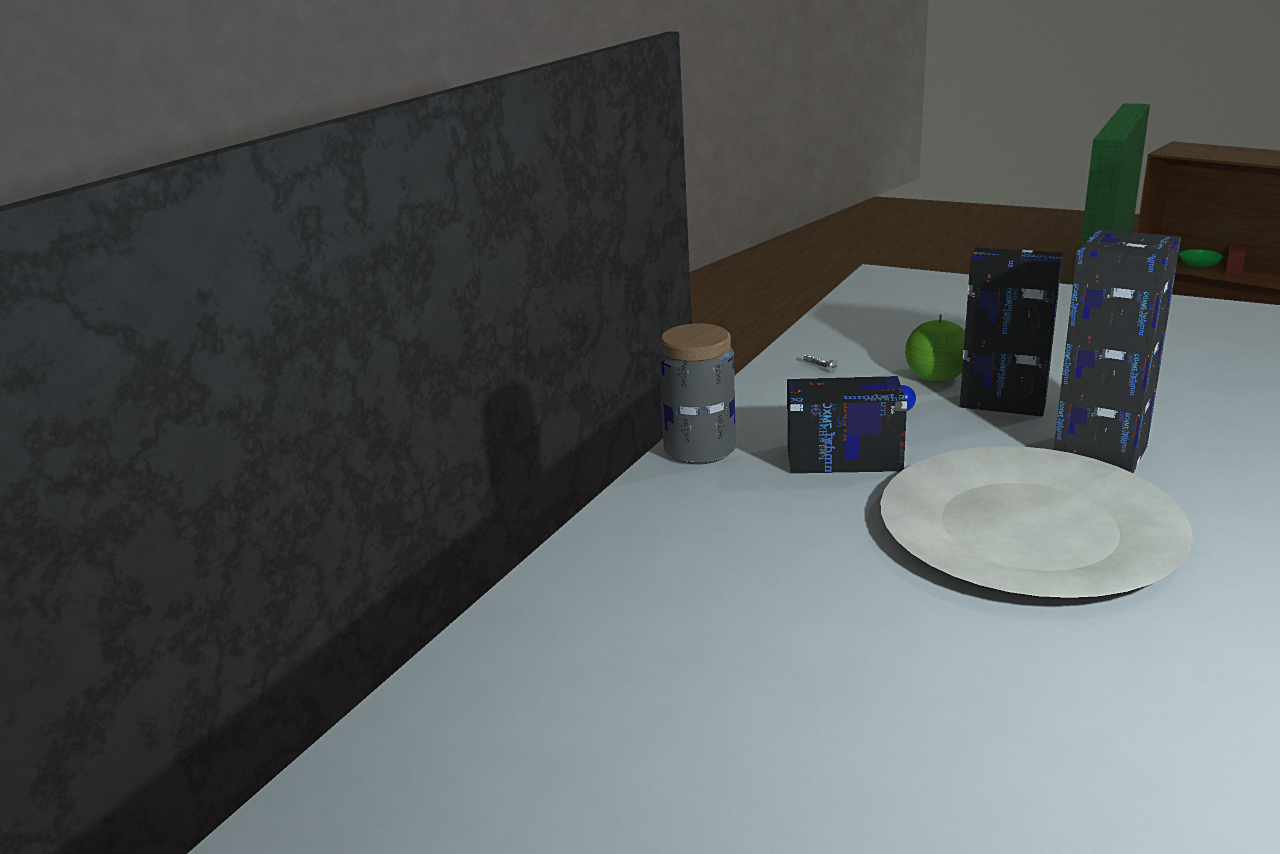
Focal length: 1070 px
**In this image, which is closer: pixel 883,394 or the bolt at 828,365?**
Pixel 883,394

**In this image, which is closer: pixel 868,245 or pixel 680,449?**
Pixel 680,449

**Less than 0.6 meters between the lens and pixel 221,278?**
No

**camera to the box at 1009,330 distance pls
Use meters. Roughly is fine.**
About 1.15 meters

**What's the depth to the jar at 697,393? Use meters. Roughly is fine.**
About 1.09 meters

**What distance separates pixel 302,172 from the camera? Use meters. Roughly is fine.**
About 1.09 meters

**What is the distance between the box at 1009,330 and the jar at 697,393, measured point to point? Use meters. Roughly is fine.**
About 0.35 meters

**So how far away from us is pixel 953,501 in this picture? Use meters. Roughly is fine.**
About 1.02 meters

